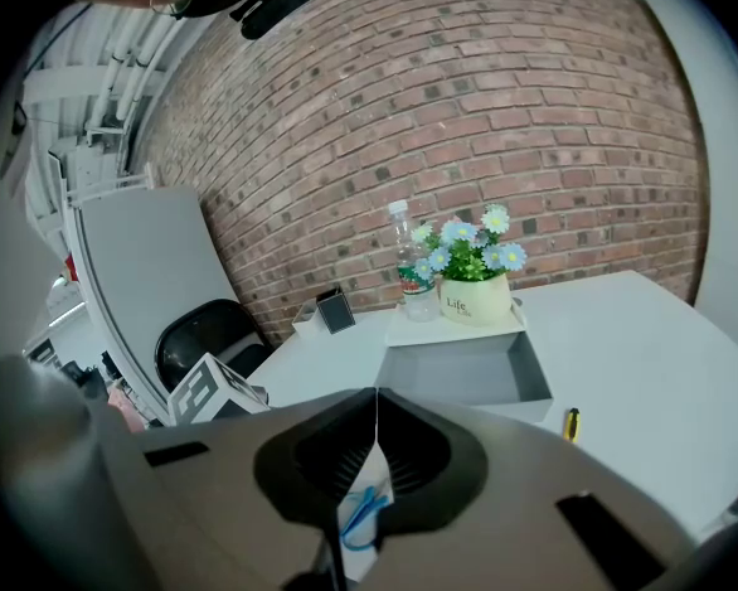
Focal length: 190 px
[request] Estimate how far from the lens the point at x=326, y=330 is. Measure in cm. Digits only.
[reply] 64.4
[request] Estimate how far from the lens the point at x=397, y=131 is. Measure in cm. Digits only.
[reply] 41.2
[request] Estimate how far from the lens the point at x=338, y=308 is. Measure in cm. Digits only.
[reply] 58.3
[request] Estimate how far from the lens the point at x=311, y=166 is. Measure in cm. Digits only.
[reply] 52.2
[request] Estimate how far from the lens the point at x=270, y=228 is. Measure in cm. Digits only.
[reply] 66.7
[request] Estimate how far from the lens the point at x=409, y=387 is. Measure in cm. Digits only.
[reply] 30.6
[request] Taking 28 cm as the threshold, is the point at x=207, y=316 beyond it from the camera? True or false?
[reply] True
